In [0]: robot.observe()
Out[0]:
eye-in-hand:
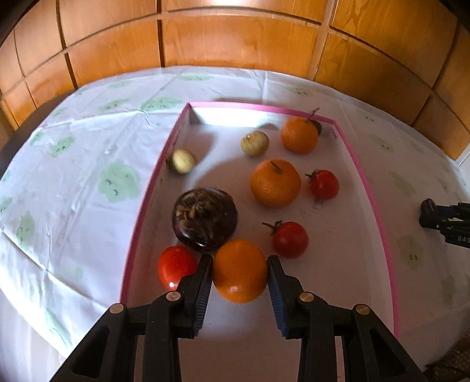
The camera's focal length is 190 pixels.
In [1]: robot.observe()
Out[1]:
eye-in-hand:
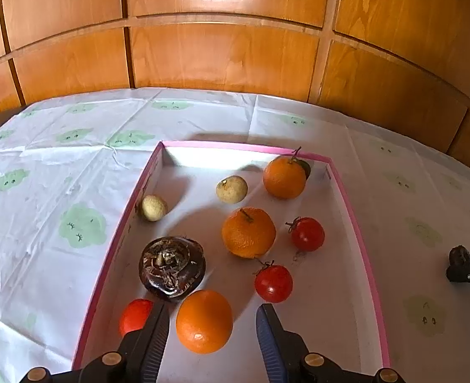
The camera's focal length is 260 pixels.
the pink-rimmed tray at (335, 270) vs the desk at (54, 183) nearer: pink-rimmed tray
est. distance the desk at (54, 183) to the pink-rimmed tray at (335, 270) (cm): 32
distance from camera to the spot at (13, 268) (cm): 17
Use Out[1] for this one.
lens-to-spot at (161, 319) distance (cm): 9
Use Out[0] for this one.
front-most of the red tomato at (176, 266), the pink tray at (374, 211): red tomato
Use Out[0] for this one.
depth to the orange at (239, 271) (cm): 9
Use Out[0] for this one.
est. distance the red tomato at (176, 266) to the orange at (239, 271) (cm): 4
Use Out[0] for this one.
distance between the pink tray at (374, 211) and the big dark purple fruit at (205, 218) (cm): 14
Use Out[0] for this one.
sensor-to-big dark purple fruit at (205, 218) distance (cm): 12
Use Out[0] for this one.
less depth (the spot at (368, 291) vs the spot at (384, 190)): spot at (368, 291)
